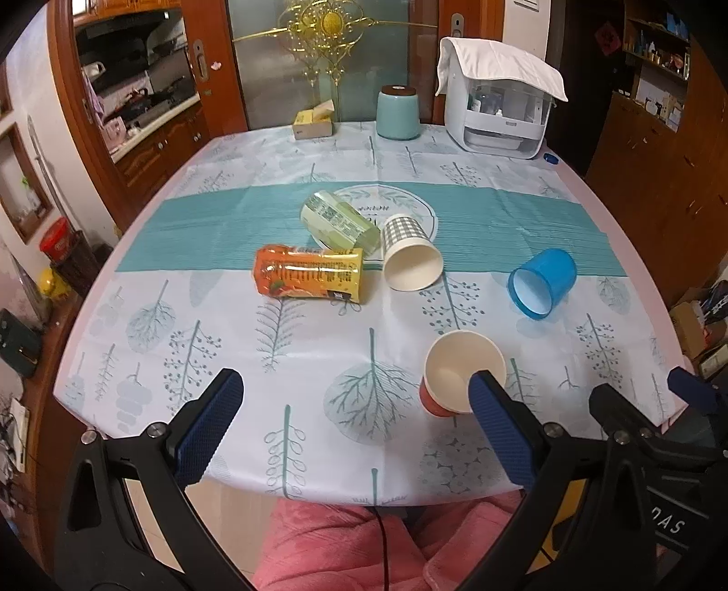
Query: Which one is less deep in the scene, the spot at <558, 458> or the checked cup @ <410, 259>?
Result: Out of the spot at <558, 458> and the checked cup @ <410, 259>, closest to the camera is the spot at <558, 458>.
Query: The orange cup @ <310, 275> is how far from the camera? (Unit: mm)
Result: The orange cup @ <310, 275> is at a depth of 305 millimeters.
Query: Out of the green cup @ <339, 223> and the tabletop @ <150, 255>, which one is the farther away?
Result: Of the green cup @ <339, 223> and the tabletop @ <150, 255>, the camera is farther from the tabletop.
